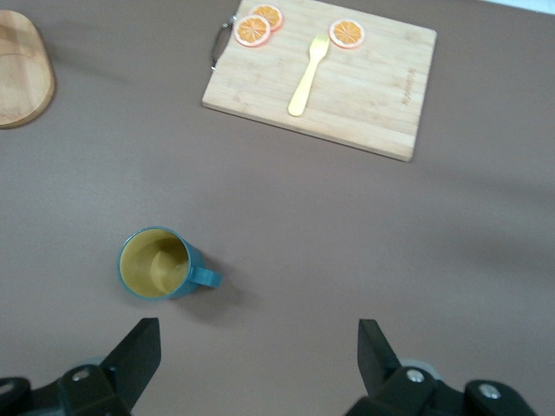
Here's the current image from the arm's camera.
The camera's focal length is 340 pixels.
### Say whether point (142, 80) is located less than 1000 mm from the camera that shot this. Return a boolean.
true

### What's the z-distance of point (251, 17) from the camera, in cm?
54.8

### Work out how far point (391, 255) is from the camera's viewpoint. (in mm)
476

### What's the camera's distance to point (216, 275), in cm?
40.5

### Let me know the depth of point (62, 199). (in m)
0.489

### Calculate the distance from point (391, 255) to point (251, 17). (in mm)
438

